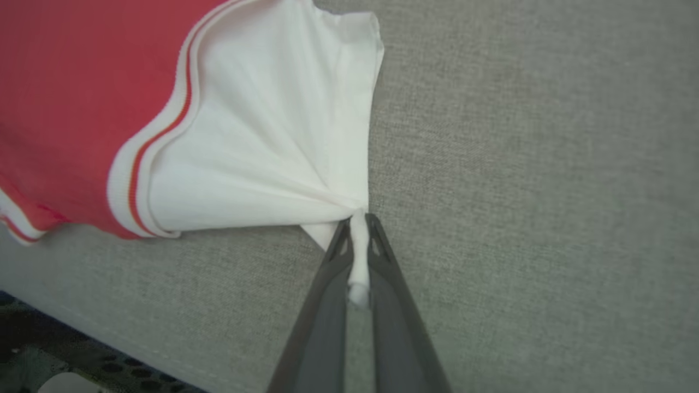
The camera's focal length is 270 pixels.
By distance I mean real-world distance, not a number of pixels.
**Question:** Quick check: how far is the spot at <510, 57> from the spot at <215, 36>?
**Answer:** Approx. 14.9 cm.

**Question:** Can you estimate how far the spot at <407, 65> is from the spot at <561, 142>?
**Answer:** Approx. 8.4 cm.

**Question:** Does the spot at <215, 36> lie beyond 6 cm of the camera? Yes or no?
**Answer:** Yes.

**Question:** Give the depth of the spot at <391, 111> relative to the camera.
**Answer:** Approx. 13.5 cm.

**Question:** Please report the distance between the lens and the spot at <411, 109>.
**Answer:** Approx. 13.4 cm.

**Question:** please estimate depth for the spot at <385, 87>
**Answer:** Approx. 13.7 cm.

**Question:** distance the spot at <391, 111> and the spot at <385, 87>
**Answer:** Approx. 1.4 cm.

